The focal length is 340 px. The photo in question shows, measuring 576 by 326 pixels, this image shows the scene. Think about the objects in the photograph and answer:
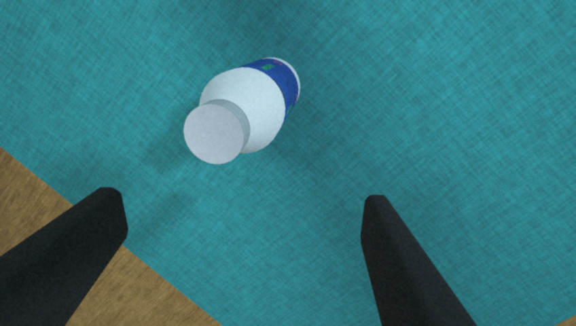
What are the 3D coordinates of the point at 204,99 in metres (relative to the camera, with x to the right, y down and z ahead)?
(-0.047, -0.036, 0.193)

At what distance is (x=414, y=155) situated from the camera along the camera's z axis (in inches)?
12.40

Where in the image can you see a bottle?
[242, 110]

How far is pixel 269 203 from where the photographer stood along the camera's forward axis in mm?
353

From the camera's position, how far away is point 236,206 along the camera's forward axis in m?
0.359

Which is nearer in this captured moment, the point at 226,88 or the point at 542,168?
the point at 226,88

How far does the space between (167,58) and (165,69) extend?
10 mm

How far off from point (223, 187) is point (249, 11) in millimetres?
169

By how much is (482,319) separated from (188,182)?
0.343 m

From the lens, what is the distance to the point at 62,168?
372mm

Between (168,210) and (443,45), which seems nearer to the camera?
(443,45)

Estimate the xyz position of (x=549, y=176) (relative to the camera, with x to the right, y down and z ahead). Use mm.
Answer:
(231, 12, 305)

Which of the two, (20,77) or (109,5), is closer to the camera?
(109,5)

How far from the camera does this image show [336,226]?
13.84 inches

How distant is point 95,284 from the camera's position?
145.4 cm

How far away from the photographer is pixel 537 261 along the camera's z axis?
1.099ft

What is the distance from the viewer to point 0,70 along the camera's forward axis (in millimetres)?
341

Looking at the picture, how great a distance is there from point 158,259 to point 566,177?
16.43 inches
